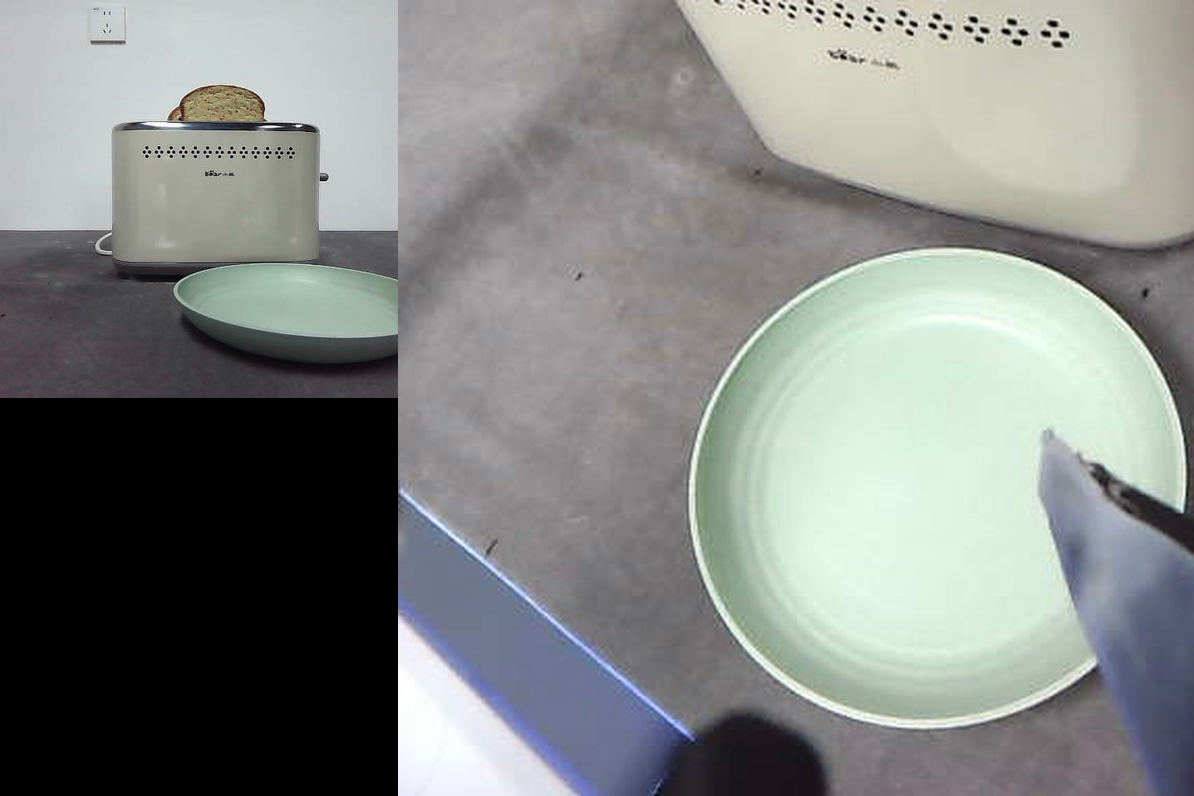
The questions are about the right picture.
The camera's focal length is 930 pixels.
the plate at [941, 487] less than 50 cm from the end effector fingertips Yes.
